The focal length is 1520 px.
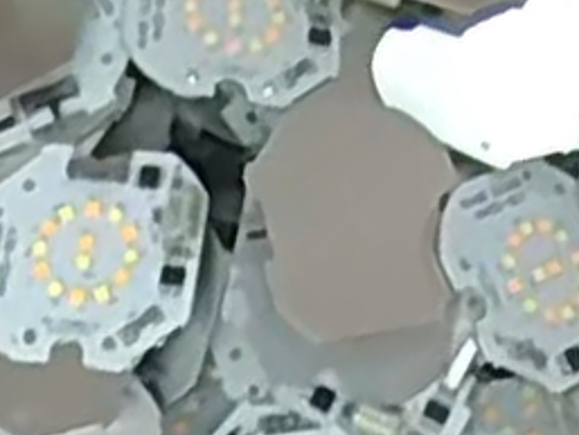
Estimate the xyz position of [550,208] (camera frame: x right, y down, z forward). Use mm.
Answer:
(56, -2, 333)

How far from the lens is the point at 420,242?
0.317 meters

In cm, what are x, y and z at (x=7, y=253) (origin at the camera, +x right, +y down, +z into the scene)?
(-5.9, 0.8, 31.4)

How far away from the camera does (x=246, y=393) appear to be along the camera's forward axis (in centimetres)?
31.8

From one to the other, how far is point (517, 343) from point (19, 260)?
0.343ft

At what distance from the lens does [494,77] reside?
1.092ft

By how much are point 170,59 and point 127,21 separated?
0.015m

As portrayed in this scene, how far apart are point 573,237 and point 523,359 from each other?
0.032m

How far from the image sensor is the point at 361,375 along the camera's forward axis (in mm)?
311

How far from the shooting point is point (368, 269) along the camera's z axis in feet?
1.034

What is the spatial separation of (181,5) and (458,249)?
79 mm

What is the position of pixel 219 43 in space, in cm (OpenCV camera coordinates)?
(-1.5, -3.7, 32.7)

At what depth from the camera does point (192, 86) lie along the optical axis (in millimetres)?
321

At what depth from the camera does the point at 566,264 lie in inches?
12.95

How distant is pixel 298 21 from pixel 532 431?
0.332 feet

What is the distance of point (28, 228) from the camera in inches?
12.43

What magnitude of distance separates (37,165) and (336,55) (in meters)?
0.069

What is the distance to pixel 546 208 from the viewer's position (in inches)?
13.11
